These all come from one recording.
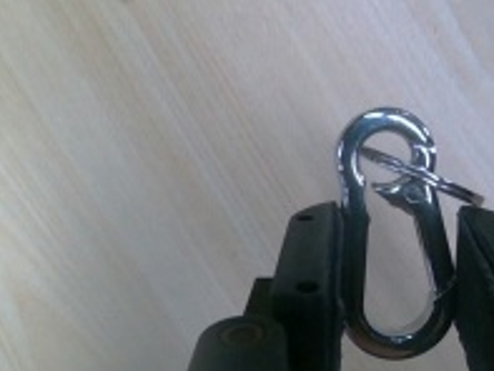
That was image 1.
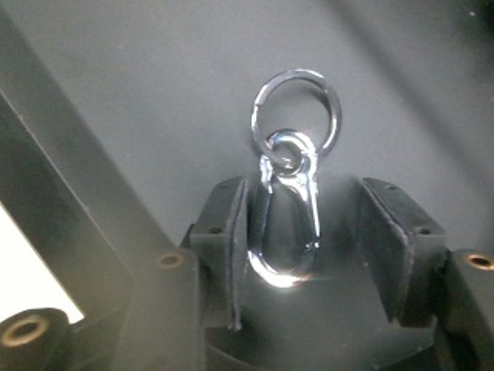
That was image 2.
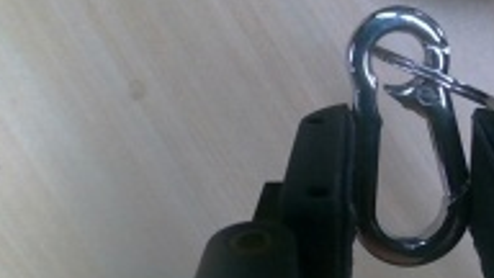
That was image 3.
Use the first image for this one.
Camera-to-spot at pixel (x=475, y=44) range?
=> 15.6 centimeters or so.
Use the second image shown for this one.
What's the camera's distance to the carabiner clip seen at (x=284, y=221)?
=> The carabiner clip seen at (x=284, y=221) sits about 11.4 centimeters away.
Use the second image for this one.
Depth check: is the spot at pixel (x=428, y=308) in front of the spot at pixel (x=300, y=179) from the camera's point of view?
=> yes
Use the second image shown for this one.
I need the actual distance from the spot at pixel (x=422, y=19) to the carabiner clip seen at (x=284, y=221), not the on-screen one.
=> roughly 8.3 centimeters
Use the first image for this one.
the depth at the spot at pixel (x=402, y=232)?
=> Estimated at 16.2 centimeters.
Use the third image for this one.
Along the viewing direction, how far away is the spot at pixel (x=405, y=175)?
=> Looks like 17.4 centimeters.
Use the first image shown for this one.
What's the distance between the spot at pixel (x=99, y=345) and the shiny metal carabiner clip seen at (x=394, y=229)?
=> 10.0 centimeters
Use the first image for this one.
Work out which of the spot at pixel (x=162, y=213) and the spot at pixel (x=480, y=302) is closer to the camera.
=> the spot at pixel (x=480, y=302)
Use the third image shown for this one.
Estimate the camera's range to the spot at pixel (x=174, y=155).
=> Looks like 18.9 centimeters.
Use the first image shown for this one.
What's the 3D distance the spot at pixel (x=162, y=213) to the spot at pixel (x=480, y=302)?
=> I get 11.5 centimeters.
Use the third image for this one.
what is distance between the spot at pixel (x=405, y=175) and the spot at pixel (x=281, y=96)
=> ~4.7 centimeters
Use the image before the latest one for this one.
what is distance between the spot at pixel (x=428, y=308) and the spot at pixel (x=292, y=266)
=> I get 5.1 centimeters.
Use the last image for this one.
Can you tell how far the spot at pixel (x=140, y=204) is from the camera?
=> Around 19.3 centimeters.
